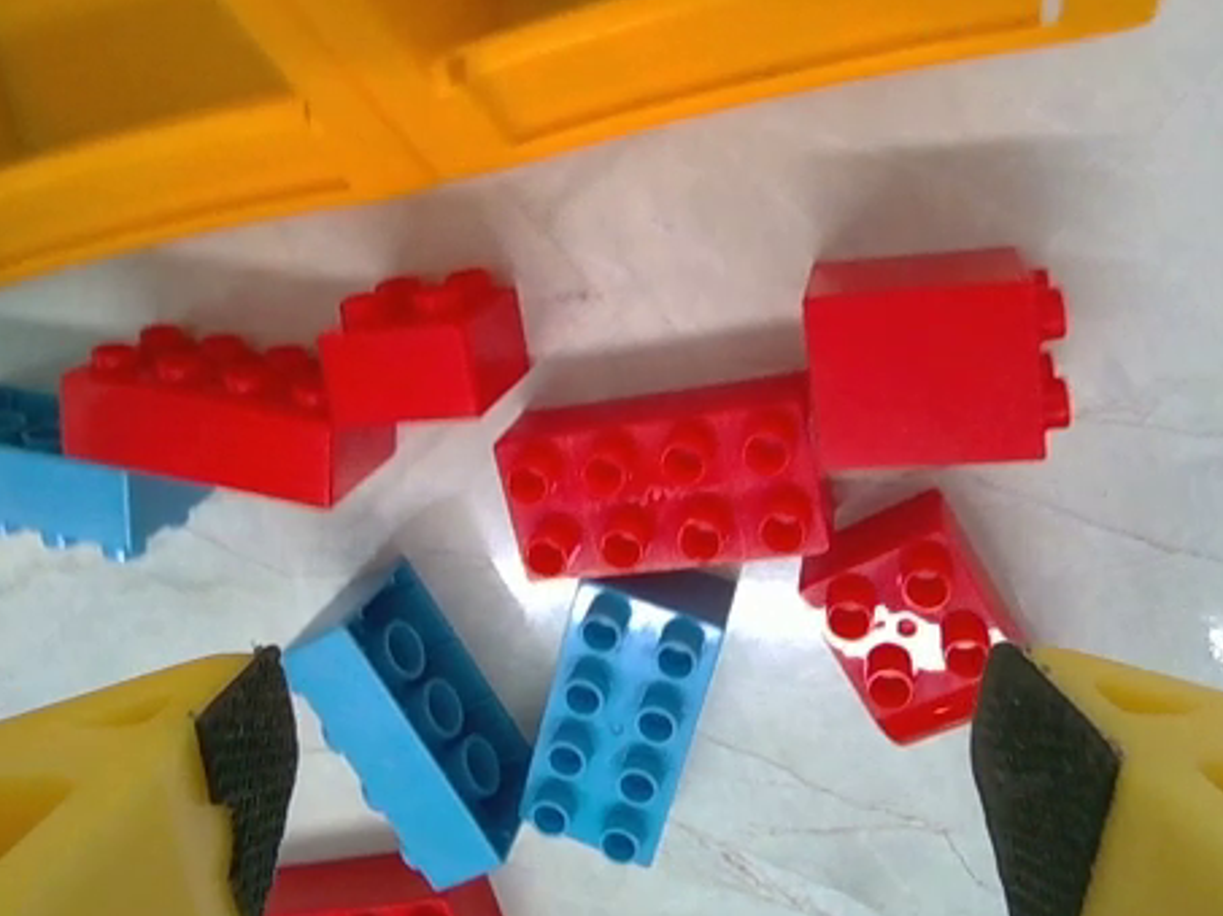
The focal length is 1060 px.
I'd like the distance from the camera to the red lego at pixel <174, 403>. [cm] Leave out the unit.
21.7

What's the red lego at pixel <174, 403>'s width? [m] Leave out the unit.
0.033

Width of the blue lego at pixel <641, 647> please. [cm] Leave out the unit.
3.0

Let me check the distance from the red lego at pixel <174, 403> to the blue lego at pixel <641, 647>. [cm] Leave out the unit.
10.8

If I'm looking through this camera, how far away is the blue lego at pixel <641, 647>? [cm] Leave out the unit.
21.9

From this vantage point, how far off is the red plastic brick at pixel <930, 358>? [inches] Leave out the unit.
7.0

